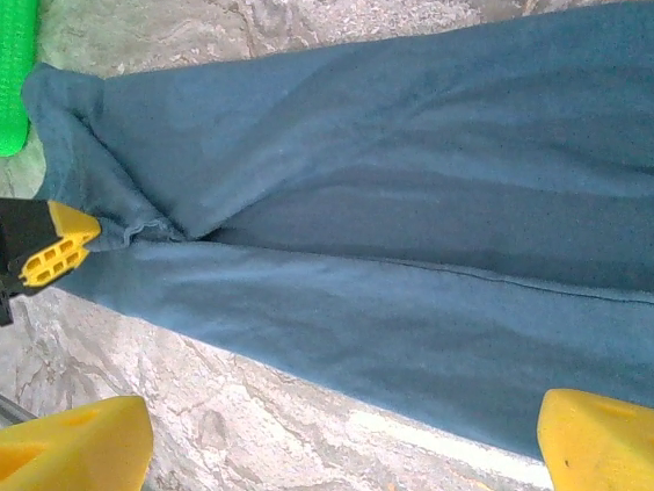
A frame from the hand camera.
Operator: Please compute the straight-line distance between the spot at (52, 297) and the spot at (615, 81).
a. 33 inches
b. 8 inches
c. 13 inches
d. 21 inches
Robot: d
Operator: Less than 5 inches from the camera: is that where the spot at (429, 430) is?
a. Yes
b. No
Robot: b
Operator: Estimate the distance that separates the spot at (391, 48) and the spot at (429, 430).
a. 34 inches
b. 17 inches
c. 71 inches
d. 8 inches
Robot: d
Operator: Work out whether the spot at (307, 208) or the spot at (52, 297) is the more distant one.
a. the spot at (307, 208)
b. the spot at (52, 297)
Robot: b
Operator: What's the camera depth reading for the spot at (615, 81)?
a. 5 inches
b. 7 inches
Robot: b
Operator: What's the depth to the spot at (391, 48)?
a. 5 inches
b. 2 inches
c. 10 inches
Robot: c
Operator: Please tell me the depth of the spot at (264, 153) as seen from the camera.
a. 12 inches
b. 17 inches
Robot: a
